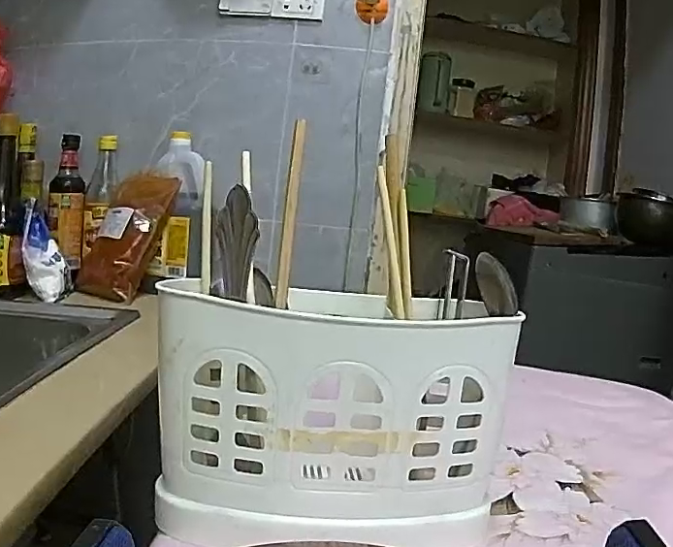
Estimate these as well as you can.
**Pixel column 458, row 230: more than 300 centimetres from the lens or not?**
No.

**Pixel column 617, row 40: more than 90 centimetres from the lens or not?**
Yes.

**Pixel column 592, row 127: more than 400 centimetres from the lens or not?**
No.

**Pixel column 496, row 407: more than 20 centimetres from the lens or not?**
Yes.

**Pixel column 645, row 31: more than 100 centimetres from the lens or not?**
Yes.

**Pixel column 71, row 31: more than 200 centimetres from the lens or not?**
No.

